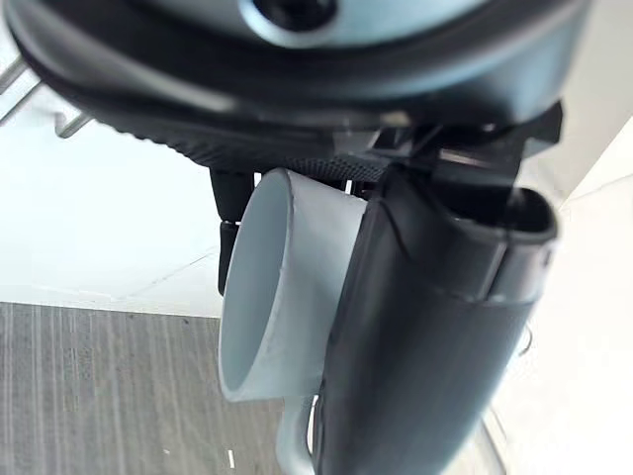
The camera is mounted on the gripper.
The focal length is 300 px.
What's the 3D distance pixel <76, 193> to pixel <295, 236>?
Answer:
around 0.440 m
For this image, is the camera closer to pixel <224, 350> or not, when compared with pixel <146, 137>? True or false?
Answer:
false
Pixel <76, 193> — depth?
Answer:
around 0.384 m
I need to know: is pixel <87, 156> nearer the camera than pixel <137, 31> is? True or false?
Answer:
false
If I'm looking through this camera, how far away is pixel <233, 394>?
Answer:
around 0.099 m
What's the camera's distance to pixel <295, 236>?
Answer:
around 0.084 m
